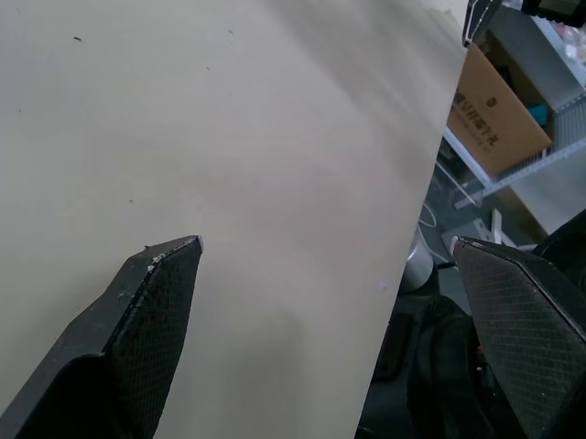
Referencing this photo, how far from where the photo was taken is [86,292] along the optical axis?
0.08m

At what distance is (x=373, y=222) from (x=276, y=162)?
0.165 ft

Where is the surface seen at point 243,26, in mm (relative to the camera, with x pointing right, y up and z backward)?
(-22, 87, -160)

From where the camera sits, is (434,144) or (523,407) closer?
(523,407)

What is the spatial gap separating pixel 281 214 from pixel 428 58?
22.4 cm

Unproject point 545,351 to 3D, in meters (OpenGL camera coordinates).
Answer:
(0.045, -0.023, -0.063)

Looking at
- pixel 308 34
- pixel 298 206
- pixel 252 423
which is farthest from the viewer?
pixel 308 34

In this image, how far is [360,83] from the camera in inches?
7.83

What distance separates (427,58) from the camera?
0.907 ft

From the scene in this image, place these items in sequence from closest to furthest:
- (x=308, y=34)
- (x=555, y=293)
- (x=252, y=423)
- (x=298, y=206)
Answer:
(x=555, y=293), (x=252, y=423), (x=298, y=206), (x=308, y=34)

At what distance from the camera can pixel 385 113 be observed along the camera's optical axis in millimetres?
202

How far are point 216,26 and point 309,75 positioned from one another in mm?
47

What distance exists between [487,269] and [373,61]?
174 millimetres

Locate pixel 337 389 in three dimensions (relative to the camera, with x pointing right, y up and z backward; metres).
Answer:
(0.014, -0.052, -0.112)

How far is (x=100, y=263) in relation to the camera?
0.273 feet

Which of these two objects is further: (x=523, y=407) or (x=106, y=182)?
(x=106, y=182)

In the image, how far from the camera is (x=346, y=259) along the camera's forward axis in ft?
0.45

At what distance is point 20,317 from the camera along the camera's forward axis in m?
0.07

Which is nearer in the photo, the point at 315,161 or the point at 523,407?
the point at 523,407

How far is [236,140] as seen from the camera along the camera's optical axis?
12.9 centimetres

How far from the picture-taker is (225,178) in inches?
4.69

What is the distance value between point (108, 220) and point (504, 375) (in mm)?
98
